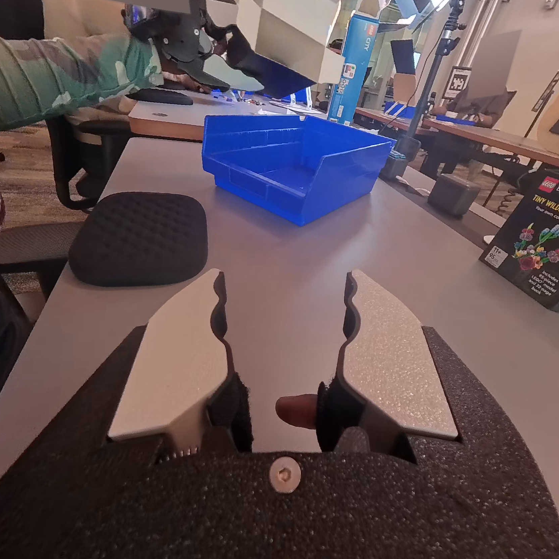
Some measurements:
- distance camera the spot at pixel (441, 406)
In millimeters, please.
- About 64 mm
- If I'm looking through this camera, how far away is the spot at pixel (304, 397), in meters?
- About 0.130 m
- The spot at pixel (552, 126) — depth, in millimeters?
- About 392 mm
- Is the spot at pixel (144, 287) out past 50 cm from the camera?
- No
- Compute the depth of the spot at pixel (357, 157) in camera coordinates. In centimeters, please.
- About 41.1 cm
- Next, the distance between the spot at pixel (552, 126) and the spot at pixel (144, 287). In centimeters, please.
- About 59.7 cm
